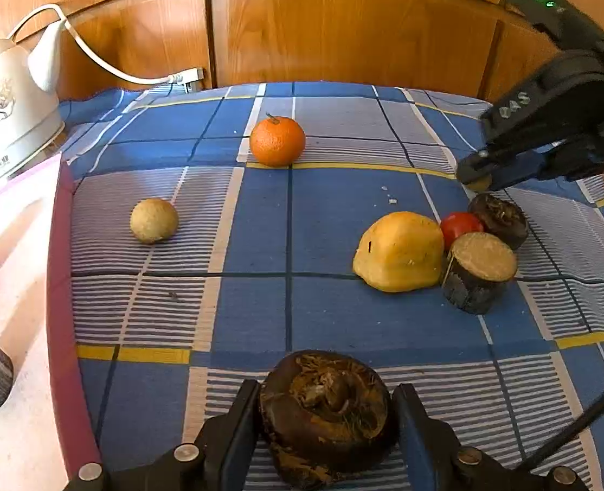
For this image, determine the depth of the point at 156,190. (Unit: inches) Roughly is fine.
9 in

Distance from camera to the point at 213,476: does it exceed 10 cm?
Nope

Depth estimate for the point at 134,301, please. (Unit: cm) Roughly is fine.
15 cm

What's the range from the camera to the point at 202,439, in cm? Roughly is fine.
8 cm

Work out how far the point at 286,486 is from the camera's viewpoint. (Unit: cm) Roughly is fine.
9 cm

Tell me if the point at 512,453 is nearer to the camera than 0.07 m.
Nope

